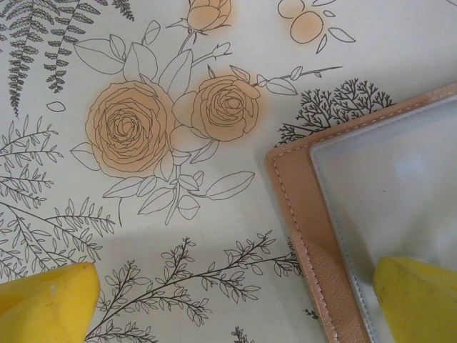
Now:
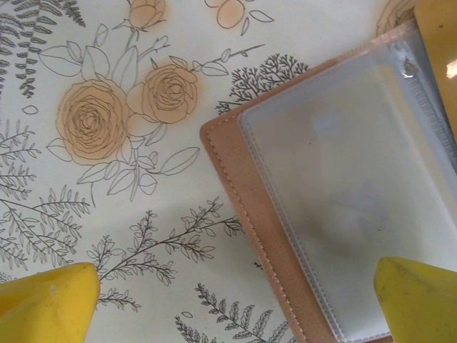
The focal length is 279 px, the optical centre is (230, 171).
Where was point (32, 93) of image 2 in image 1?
[61, 88]
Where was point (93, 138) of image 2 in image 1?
[129, 147]
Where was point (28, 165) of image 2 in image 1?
[46, 169]
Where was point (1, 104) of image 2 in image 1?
[22, 96]
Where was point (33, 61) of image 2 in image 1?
[66, 52]
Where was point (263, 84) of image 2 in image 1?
[337, 111]
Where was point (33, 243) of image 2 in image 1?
[41, 260]
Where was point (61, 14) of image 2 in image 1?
[106, 4]
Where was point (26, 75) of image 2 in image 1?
[57, 66]
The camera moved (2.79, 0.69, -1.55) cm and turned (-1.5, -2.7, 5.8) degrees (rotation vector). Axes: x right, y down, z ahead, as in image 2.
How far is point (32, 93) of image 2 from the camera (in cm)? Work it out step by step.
Same point in image 1: (61, 88)
Lens distortion: small
Without the rotation = (61, 88) rotated by (1.5, 2.7, -5.8) degrees = (70, 99)
Parallax in x = 70 - 32 = 38 px
Pixels from centre = 70 - 230 = -160 px
Depth = (focal length * move right - pixels from centre * move ahead) / parallax = (279 * 2.79 - (-160) * (-1.55)) / 38 = (778.41 - 248) / 38 = 530.41 / 38 = 14.0 cm
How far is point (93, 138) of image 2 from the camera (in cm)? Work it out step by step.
Same point in image 1: (129, 147)
Lens distortion: small
Without the rotation = (129, 147) rotated by (1.5, 2.7, -5.8) degrees = (141, 150)
Parallax in x = 141 - 93 = 48 px
Pixels from centre = 141 - 230 = -89 px
Depth = (focal length * move right - pixels from centre * move ahead) / parallax = (279 * 2.79 - (-89) * (-1.55)) / 48 = (778.41 - 137.95) / 48 = 640.46 / 48 = 13.3 cm
